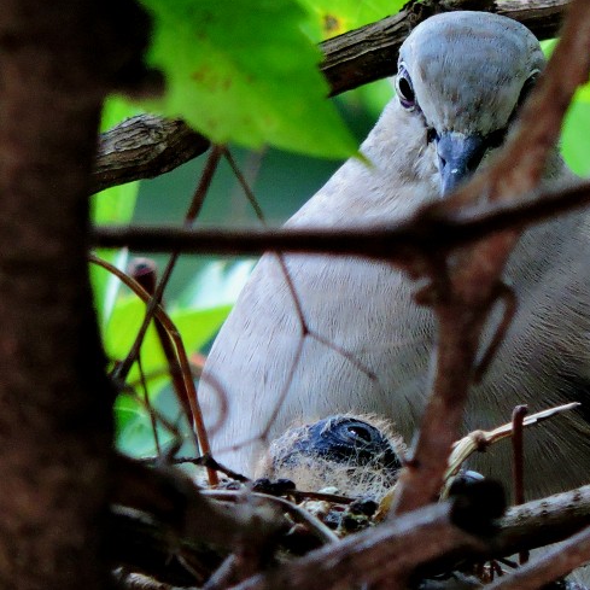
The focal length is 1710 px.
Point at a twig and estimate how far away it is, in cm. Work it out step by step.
Location: (180, 357)
Endpoints: (98, 256), (216, 483)
Size in pixels = √((216 − 98)² + (483 − 256)²) = 256 px
Real size ≈ 6.4 cm
Depth = focal length × real size / size in pixels = 1710 × 6.4 / 256 = 42.8 cm
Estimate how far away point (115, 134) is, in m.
0.435
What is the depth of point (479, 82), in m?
0.514
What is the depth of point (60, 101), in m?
0.239
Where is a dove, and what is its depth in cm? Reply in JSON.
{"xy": [556, 278], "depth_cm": 53.0}
